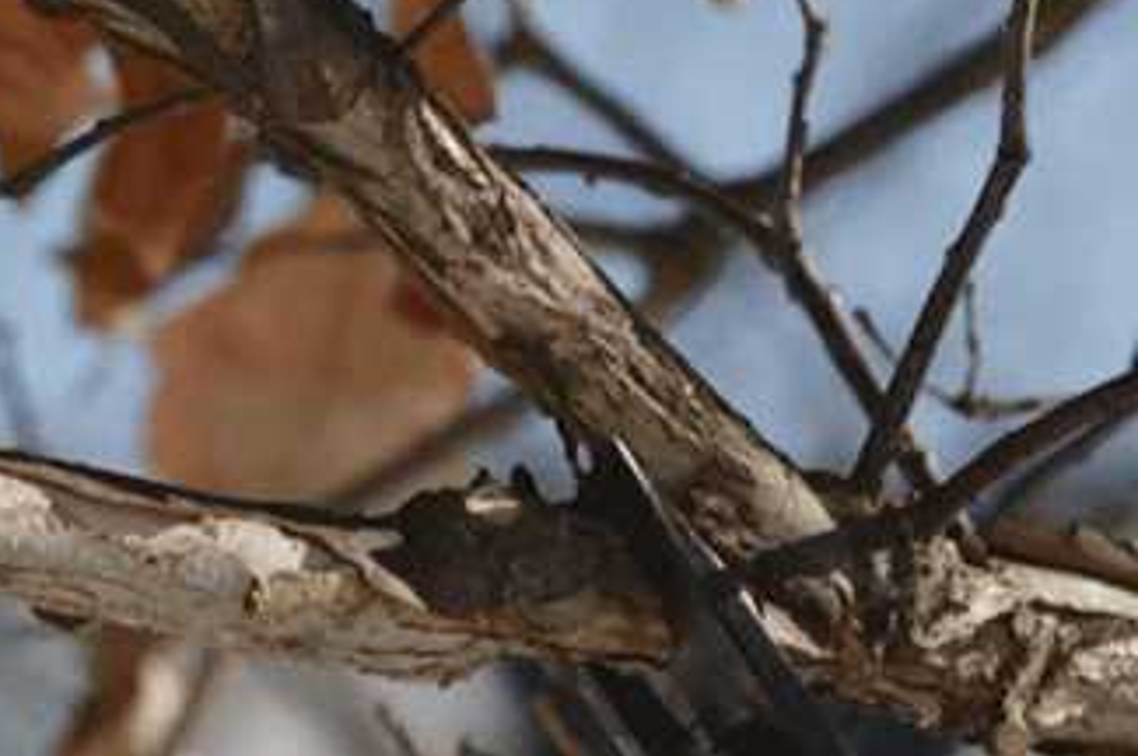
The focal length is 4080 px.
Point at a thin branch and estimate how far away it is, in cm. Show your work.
Location: (758, 243)
Edges: (491, 148), (933, 474)
Apparent size = √((933 − 491)² + (474 − 148)²) = 549 px
Real size ≈ 8.9 cm
Distance from the camera = focal length × real size ÷ apparent size = 4080 × 8.9 ÷ 549 = 66.1 cm
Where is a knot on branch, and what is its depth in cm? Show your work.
Location: (498, 551)
Edges: (376, 554), (625, 561)
Apparent size = √((625 − 376)² + (561 − 554)²) = 249 px
Real size ≈ 3.4 cm
Distance from the camera = focal length × real size ÷ apparent size = 4080 × 3.4 ÷ 249 = 55.7 cm
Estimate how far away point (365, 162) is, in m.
0.557
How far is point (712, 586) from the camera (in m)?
0.562
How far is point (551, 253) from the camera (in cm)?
57.1
